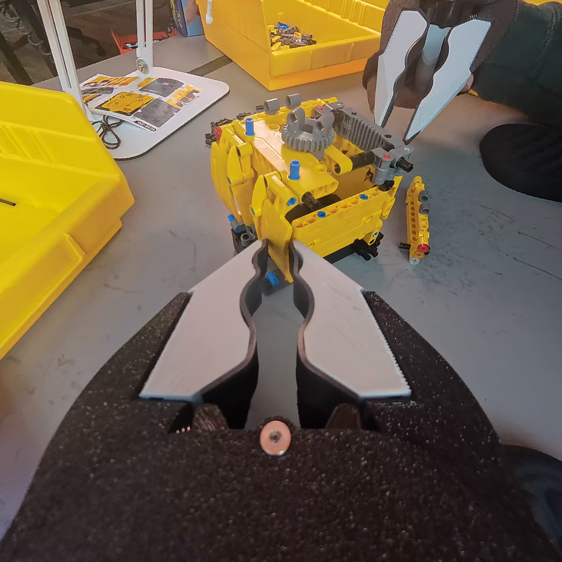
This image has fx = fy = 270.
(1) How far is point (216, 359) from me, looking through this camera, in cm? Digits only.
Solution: 7
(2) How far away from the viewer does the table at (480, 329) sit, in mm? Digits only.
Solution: 194
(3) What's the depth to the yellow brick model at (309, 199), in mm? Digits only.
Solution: 126
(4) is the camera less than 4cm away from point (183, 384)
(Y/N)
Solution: N
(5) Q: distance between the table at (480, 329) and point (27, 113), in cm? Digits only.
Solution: 35
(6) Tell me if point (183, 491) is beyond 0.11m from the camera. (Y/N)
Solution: N
